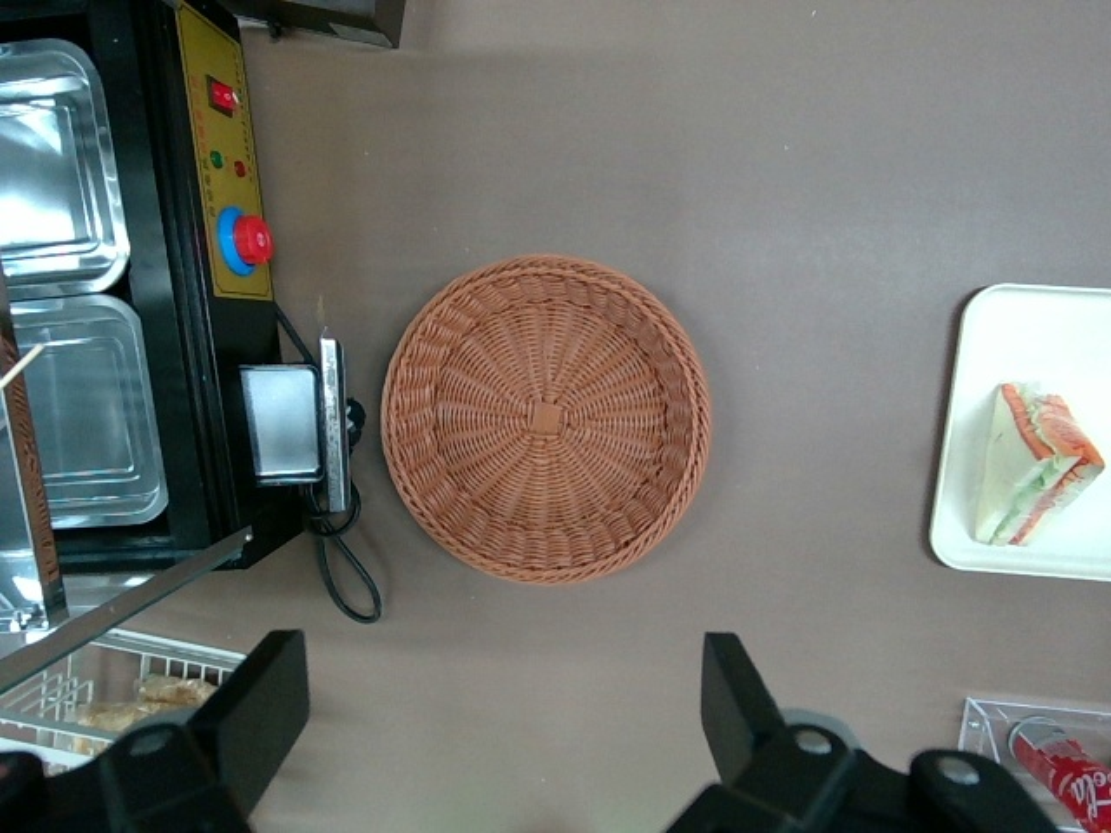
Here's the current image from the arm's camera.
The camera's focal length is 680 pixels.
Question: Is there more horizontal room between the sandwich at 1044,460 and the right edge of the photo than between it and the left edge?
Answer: No

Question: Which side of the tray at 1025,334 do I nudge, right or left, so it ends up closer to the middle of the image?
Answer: Right

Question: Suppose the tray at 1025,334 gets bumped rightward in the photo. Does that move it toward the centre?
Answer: No

